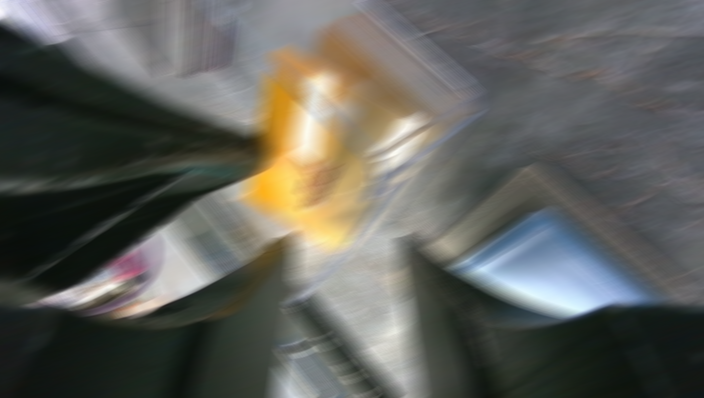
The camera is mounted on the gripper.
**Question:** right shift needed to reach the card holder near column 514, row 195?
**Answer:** Yes.

